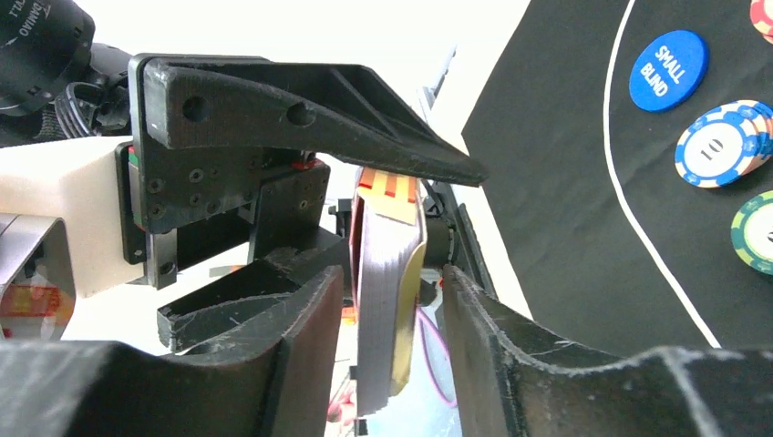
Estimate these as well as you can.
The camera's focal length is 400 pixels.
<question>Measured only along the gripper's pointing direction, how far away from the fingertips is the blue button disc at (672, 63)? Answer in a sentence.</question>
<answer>Only counting the approach direction, the blue button disc at (672, 63) is forward of the fingertip plane by 15.5 centimetres.</answer>
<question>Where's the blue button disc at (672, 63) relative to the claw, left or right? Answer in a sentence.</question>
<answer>The side of the gripper that the blue button disc at (672, 63) is on is the right.</answer>
